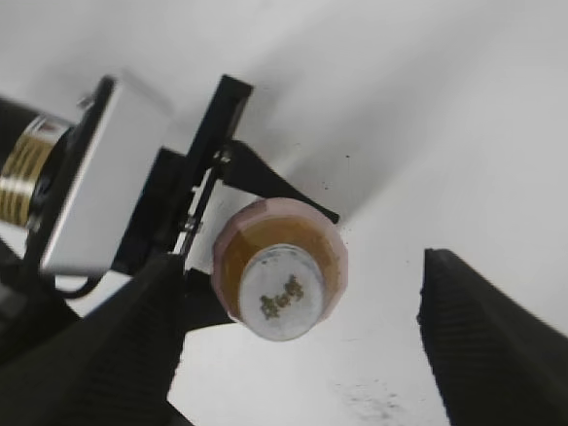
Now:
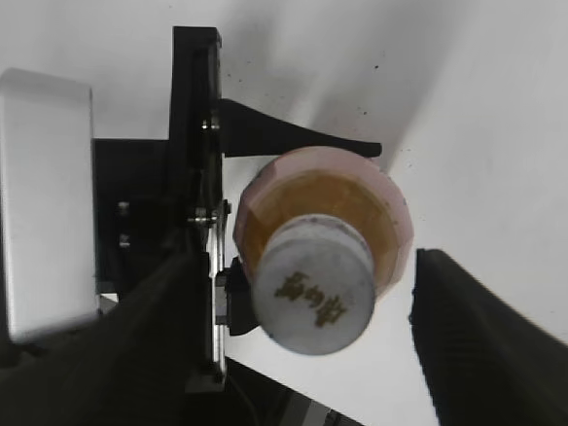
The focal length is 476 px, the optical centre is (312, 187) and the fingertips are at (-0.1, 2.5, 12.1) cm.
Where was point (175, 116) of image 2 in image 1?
[198, 141]
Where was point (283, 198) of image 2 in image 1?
[268, 228]
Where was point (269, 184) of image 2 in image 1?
[261, 215]
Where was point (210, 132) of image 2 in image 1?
[218, 162]
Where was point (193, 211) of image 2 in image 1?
[185, 217]
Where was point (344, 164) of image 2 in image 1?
[316, 220]
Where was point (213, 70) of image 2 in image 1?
[237, 115]
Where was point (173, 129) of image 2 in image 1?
[192, 150]
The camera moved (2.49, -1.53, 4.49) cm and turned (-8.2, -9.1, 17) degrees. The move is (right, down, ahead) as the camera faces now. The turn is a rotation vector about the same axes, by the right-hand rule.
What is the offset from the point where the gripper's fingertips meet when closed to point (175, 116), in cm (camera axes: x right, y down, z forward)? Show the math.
Match in image 1: (198, 141)
Lens distortion: small
Without the rotation = (198, 141) rotated by (8.2, 9.1, -17) degrees = (255, 98)
Shift in x = 255 - 175 = 80 px
Pixels from centre = 255 - 312 = -57 px
Depth = (focal length · move right - pixels from centre · move ahead) / shift = (476 · 2.49 - (-57) · 4.49) / 80 = (1185.24 - (-255.93)) / 80 = 1441.17 / 80 = 18.0 cm
Right of the camera = (x - centre x) · depth / focal length = (175 - 312) · 18.0 / 476 = -5.2 cm
Down from the camera = (y - centre y) · depth / focal length = (116 - 187) · 18.0 / 476 = -2.7 cm
From the fingertips = (right, down, depth) - fingertips = (-5.2, -2.7, 18.0) - (-0.1, 2.5, 12.1) = (-5.1, -5.2, 5.9) cm
Is that point where the fingertips would close? no
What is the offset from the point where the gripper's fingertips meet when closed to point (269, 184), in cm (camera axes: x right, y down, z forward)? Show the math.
Match in image 1: (261, 215)
Lens distortion: small
Without the rotation = (261, 215) rotated by (8.2, 9.1, -17) degrees = (336, 150)
Shift in x = 336 - 269 = 67 px
Pixels from centre = 336 - 312 = 24 px
Depth = (focal length · move right - pixels from centre · move ahead) / shift = (476 · 2.49 - 24 · 4.49) / 67 = (1185.24 - 107.76) / 67 = 1077.48 / 67 = 16.1 cm
Right of the camera = (x - centre x) · depth / focal length = (269 - 312) · 16.1 / 476 = -1.5 cm
Down from the camera = (y - centre y) · depth / focal length = (184 - 187) · 16.1 / 476 = -0.1 cm
From the fingertips = (right, down, depth) - fingertips = (-1.5, -0.1, 16.1) - (-0.1, 2.5, 12.1) = (-1.4, -2.6, 4.0) cm
Is that point where the fingertips would close? no
